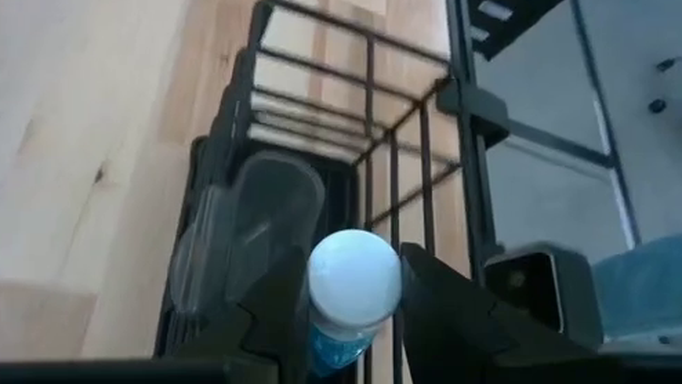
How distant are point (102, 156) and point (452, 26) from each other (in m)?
0.262

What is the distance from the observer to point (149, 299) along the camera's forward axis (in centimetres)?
17.9

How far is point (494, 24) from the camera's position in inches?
23.12

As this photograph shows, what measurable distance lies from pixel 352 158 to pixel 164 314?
126 millimetres

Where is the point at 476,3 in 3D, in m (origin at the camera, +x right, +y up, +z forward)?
(0.169, 0.236, 0.560)

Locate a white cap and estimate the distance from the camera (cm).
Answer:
(355,275), 9.6 cm

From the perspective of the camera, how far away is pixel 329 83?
0.264 metres

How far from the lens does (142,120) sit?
8.07 inches

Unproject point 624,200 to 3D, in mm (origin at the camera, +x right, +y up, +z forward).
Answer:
(1091, -33, 1783)

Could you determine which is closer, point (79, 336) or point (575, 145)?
point (79, 336)

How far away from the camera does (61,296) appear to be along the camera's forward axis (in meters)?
0.165

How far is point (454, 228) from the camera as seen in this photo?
0.264 meters

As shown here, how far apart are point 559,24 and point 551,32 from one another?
11.2 centimetres

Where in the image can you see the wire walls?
(325, 105)

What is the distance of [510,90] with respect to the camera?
68.87 inches

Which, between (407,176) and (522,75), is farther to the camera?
(522,75)

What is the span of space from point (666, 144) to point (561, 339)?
2.496m

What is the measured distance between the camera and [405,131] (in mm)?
276

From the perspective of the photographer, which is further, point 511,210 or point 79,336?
point 511,210
